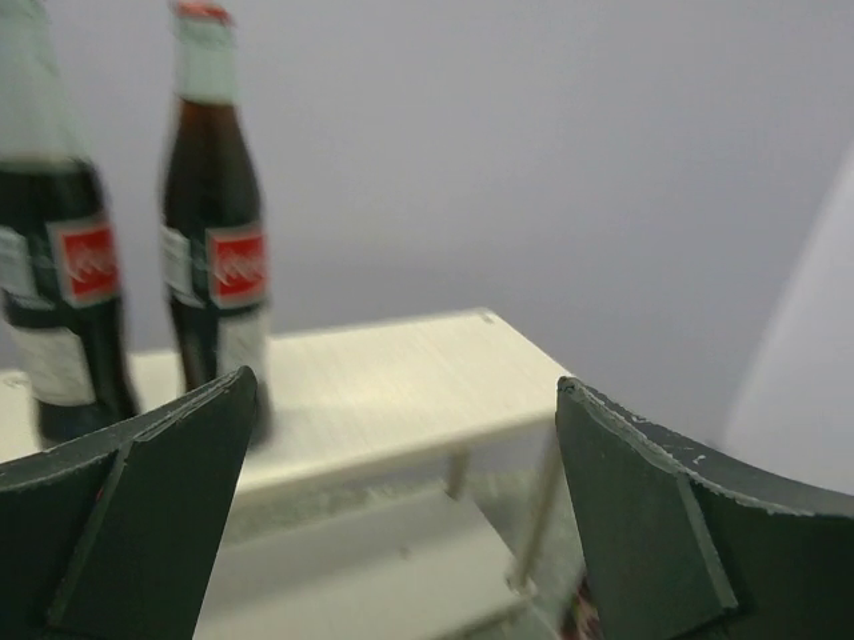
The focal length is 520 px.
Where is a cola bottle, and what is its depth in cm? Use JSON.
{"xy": [215, 260], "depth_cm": 30.2}
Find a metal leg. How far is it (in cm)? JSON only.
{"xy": [547, 486], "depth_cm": 55.1}
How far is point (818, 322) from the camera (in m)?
0.862
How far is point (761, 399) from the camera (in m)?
0.966
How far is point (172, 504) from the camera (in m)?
0.102
